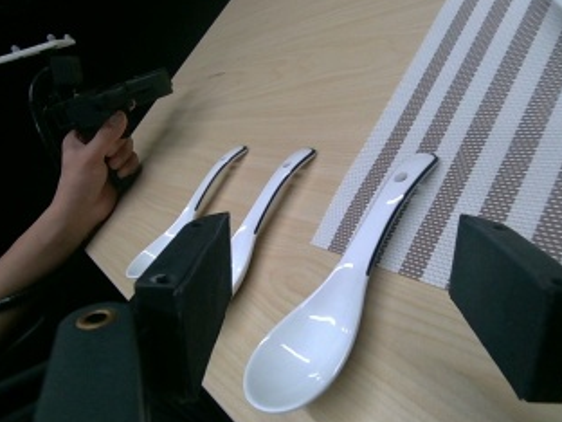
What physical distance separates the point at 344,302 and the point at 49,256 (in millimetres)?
385

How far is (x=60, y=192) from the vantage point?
42.9cm

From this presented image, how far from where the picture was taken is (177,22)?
122.8cm

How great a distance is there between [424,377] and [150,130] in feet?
1.712

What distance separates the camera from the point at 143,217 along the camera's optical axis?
40.1 centimetres

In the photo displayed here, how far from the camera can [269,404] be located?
0.147 metres

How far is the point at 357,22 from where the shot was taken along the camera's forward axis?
318 mm

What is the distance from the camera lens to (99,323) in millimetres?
66

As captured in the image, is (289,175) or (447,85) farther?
(289,175)

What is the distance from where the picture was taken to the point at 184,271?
74 mm

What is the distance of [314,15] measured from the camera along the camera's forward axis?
1.279ft

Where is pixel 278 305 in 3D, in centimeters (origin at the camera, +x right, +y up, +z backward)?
(-0.1, -4.9, -20.5)

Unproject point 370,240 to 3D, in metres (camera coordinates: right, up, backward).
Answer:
(0.040, -0.013, -0.171)

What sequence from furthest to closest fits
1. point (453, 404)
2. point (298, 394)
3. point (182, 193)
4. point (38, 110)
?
point (38, 110), point (182, 193), point (298, 394), point (453, 404)

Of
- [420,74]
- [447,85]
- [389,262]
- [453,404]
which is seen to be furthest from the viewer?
[420,74]

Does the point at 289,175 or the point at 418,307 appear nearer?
the point at 418,307

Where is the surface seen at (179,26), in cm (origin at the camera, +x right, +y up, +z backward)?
(-31.5, 57.4, -123.2)

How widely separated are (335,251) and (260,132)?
16.1cm

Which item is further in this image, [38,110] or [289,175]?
[38,110]

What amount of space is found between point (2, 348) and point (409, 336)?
443 millimetres

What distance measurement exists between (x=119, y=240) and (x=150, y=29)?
3.247ft

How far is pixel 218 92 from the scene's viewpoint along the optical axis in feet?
1.502

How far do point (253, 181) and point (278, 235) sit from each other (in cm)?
6.8
